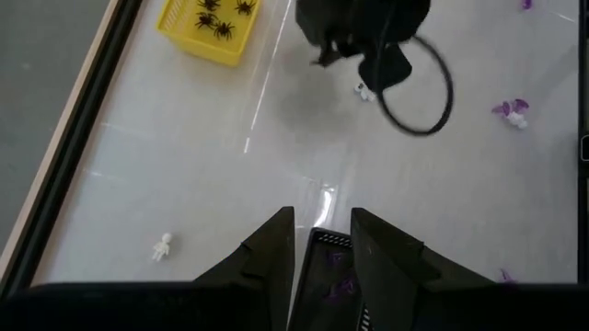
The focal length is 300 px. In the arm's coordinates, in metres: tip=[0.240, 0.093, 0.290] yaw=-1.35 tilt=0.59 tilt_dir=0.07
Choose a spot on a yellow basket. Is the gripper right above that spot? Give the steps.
Yellow basket: at (225, 55)
Spot straight below the gripper: (283, 234)
Error right in the image ≈ -0.081 m
Error up in the image ≈ 0.226 m
Image right, in the arm's axes = (cos(yaw), sin(yaw)) = (cos(-1.35), sin(-1.35)) = (0.219, -0.976)
Image up, in the arm's axes = (-sin(yaw), cos(yaw)) = (0.976, 0.219)
Move = error right · image right + error up · image up = -0.081 · (0.219, -0.976) + 0.226 · (0.976, 0.219) = (0.203, 0.129) m
Goal = tip + move = (0.240, 0.093) + (0.203, 0.129) = (0.443, 0.222) m
Length of the move = √(0.203² + 0.129²) = 0.241 m
Lined up (within 0.02 m)? 0.241 ≥ 0.02, so no
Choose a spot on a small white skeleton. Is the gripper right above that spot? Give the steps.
Small white skeleton: at (162, 247)
Spot straight below the gripper: (283, 234)
Error right in the image ≈ -0.150 m
Error up in the image ≈ -0.016 m
Image right, in the arm's axes = (cos(yaw), sin(yaw)) = (cos(-1.35), sin(-1.35)) = (0.219, -0.976)
Image up, in the arm's axes = (-sin(yaw), cos(yaw)) = (0.976, 0.219)
Move = error right · image right + error up · image up = -0.150 · (0.219, -0.976) + (-0.016) · (0.976, 0.219) = (-0.048, 0.143) m
Goal = tip + move = (0.240, 0.093) + (-0.048, 0.143) = (0.192, 0.236) m
Length of the move = √((-0.048)² + 0.143²) = 0.151 m
Lined up (within 0.02 m)? 0.151 ≥ 0.02, so no
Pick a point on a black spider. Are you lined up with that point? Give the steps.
Black spider: at (224, 28)
Spot straight below the gripper: (283, 234)
Error right in the image ≈ -0.093 m
Error up in the image ≈ 0.295 m
Image right, in the arm's axes = (cos(yaw), sin(yaw)) = (cos(-1.35), sin(-1.35)) = (0.219, -0.976)
Image up, in the arm's axes = (-sin(yaw), cos(yaw)) = (0.976, 0.219)
Move = error right · image right + error up · image up = -0.093 · (0.219, -0.976) + 0.295 · (0.976, 0.219) = (0.268, 0.155) m
Goal = tip + move = (0.240, 0.093) + (0.268, 0.155) = (0.508, 0.248) m
Length of the move = √(0.268² + 0.155²) = 0.310 m
Lined up (within 0.02 m)? 0.310 ≥ 0.02, so no
